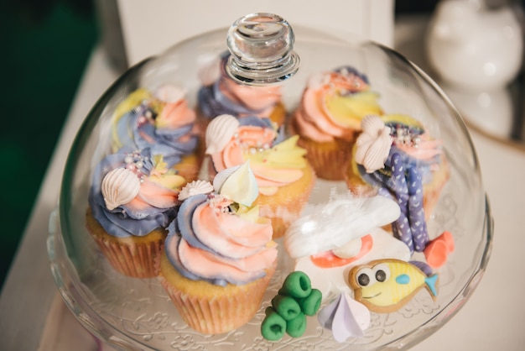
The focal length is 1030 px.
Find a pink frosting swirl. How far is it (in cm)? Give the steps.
Location: (220, 243)
Edges: (169, 227), (275, 259)
Apparent span = sqrt((275 - 169)^2 + (259 - 227)^2) = 111 px
Physical span ≈ 5.9 cm
Distance from the camera = focal length * physical span / apparent span = 1030 * 5.9 / 111 = 54.7 cm
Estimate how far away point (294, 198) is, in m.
0.563
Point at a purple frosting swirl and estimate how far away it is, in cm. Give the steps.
Location: (126, 212)
Edges: (106, 156), (142, 235)
Apparent span = sqrt((142 - 106)^2 + (235 - 156)^2) = 87 px
Physical span ≈ 4.9 cm
Distance from the camera = focal length * physical span / apparent span = 1030 * 4.9 / 87 = 58.0 cm
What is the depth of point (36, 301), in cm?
70.8
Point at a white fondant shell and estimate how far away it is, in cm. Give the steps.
Location: (338, 224)
Edges: (284, 244), (397, 203)
Apparent span = sqrt((397 - 284)^2 + (244 - 203)^2) = 120 px
Physical span ≈ 6.5 cm
Distance from the camera = focal length * physical span / apparent span = 1030 * 6.5 / 120 = 55.8 cm
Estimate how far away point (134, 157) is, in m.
0.590
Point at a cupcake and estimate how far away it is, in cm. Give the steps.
Location: (218, 253)
Edges: (210, 333), (228, 169)
Apparent span = sqrt((228 - 210)^2 + (333 - 169)^2) = 165 px
Physical span ≈ 8.9 cm
Distance from the camera = focal length * physical span / apparent span = 1030 * 8.9 / 165 = 55.6 cm
